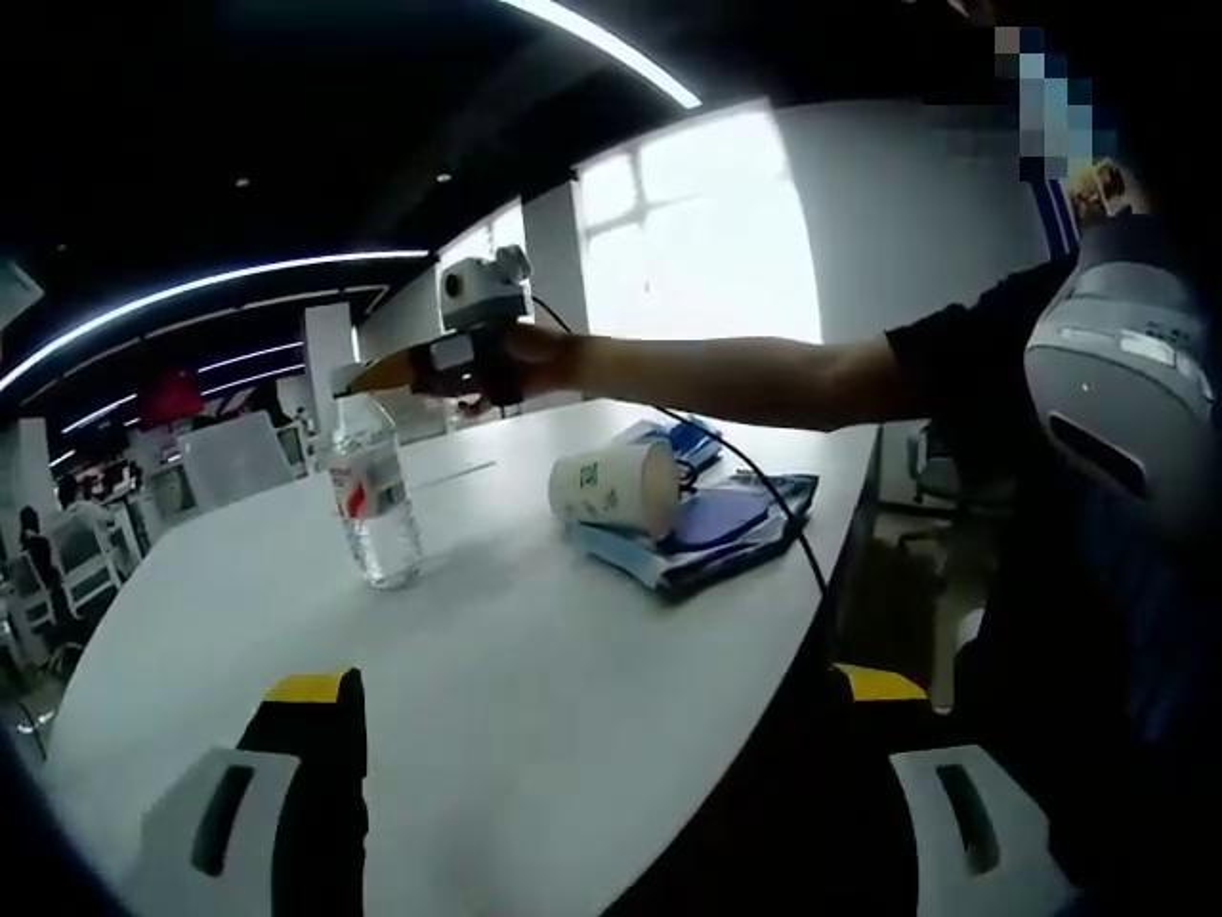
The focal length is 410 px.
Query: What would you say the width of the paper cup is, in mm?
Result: 56 millimetres
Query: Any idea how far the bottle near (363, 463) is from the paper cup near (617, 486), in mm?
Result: 184 millimetres
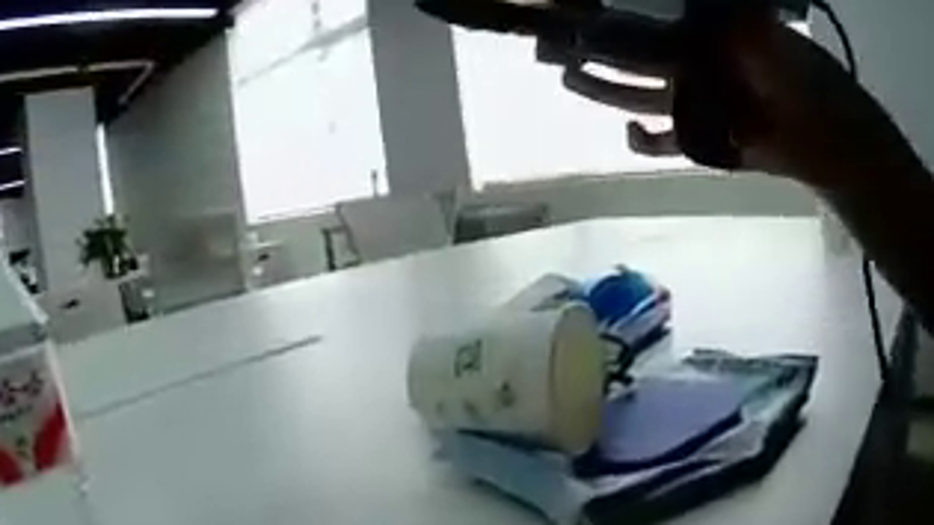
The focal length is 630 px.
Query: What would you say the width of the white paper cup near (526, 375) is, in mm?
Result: 60 millimetres
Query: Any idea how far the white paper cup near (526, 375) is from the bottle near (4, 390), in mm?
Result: 222 millimetres
